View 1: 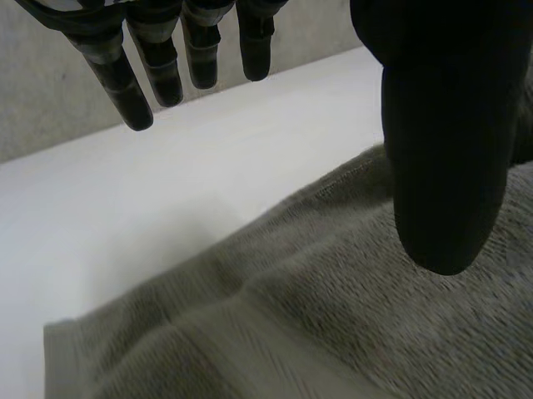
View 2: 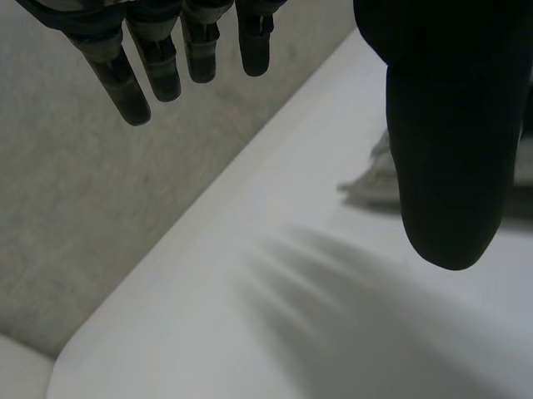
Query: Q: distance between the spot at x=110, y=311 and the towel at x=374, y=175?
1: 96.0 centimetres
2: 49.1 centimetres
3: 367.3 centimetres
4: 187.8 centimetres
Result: 2
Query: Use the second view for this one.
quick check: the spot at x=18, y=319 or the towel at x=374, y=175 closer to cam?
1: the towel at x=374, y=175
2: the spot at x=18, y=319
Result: 1
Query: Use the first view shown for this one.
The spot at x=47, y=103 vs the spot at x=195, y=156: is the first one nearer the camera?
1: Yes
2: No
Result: 2
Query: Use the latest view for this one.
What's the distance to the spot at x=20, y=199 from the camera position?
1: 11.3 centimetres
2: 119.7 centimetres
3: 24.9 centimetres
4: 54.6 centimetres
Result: 4
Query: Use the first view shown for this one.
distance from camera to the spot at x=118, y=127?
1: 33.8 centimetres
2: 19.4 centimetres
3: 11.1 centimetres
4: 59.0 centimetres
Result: 4
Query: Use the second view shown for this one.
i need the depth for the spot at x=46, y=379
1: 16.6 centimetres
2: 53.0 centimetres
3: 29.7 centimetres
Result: 2
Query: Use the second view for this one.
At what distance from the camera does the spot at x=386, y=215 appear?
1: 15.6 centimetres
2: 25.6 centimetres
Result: 2
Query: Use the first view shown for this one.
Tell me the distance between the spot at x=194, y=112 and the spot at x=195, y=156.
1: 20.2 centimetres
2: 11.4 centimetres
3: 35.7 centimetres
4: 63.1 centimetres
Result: 1
